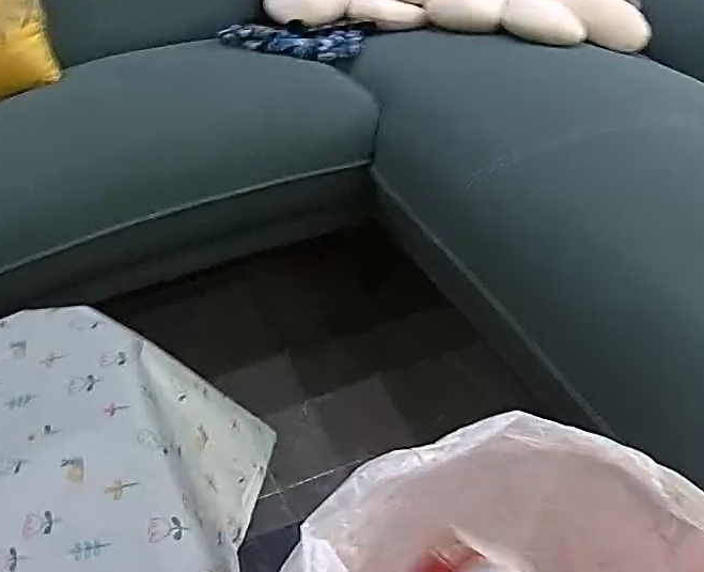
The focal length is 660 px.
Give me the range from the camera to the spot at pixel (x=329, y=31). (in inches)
45.4 in

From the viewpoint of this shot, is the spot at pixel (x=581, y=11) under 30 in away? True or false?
false

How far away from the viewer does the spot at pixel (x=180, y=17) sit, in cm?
120.2 cm

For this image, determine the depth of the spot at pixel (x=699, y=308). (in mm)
534 mm

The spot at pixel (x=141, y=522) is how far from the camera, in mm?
320 mm

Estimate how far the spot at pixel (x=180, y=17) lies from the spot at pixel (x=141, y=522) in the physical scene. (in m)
1.126 m

